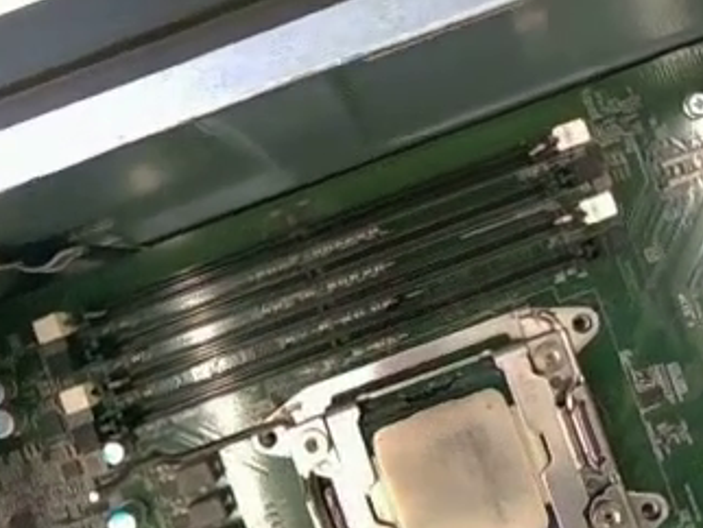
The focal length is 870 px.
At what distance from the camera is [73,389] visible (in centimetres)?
23.2

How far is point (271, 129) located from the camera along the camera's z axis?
17.1 centimetres

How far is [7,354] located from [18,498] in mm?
41

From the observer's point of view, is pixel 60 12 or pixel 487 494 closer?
pixel 60 12

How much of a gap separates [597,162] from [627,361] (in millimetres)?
58

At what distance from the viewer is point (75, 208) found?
0.623 feet

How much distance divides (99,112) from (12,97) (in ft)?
0.033

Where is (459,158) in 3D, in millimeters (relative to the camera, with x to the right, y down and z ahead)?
(30, -30, 241)

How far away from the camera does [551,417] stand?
9.20 inches

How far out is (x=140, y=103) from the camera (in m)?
0.098

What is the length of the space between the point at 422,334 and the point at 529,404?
0.035m

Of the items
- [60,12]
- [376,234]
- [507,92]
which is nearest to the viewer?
[60,12]

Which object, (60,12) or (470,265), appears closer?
(60,12)

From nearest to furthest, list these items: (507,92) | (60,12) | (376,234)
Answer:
1. (60,12)
2. (507,92)
3. (376,234)

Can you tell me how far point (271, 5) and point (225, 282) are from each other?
0.156 metres

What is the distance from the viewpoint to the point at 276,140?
0.602 feet

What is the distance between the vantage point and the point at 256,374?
0.247 metres

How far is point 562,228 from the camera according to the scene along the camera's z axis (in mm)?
236

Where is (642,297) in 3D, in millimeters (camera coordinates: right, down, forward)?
(82, 10, 239)

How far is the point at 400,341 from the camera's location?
243mm

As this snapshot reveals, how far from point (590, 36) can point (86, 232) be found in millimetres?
132

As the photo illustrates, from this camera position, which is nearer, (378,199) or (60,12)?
(60,12)

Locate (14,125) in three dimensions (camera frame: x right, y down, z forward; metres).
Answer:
(-0.038, -0.016, 0.099)
